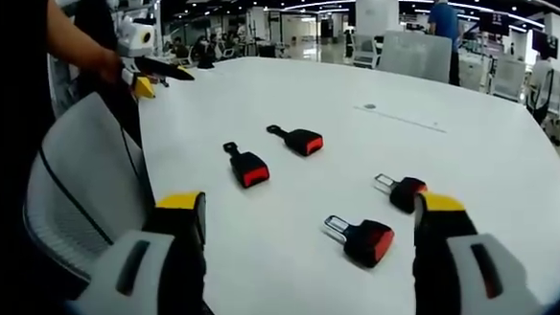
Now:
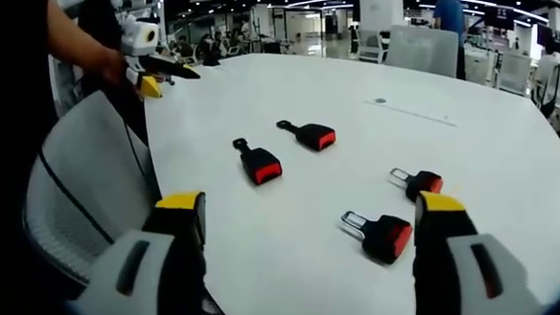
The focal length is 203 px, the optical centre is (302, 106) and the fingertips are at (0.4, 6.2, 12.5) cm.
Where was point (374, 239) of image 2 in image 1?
[356, 243]
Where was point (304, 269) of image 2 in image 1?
[288, 270]
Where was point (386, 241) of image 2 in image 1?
[367, 245]
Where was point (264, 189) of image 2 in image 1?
[252, 192]
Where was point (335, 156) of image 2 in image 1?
[322, 161]
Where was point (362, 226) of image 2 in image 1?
[345, 230]
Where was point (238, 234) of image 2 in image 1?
[226, 235]
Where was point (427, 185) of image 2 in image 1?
[412, 190]
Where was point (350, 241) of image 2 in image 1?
[333, 245]
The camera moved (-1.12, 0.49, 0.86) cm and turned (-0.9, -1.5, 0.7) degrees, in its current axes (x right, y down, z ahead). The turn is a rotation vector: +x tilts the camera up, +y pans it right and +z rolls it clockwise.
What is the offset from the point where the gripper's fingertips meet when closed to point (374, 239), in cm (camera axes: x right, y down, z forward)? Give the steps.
Match in image 1: (356, 243)
Lens distortion: too large to triangulate
Estimated depth ≈ 16.6 cm
Right of the camera ≈ 7.4 cm
Down from the camera ≈ 13.6 cm
From the fingertips = (right, down, depth) − fingertips = (7.4, 13.6, 16.6) − (0.4, 6.2, 12.5) = (7.0, 7.4, 4.1) cm
If I closed now, would that point be between the fingertips? no
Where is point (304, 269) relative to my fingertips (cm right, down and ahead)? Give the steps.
Match in image 1: (288, 270)
Lens distortion: too large to triangulate
Estimated depth ≈ 16.2 cm
Right of the camera ≈ 0.2 cm
Down from the camera ≈ 17.1 cm
From the fingertips = (right, down, depth) − fingertips = (0.2, 17.1, 16.2) − (0.4, 6.2, 12.5) = (-0.2, 10.9, 3.7) cm
If I closed now, would that point be between the fingertips? no
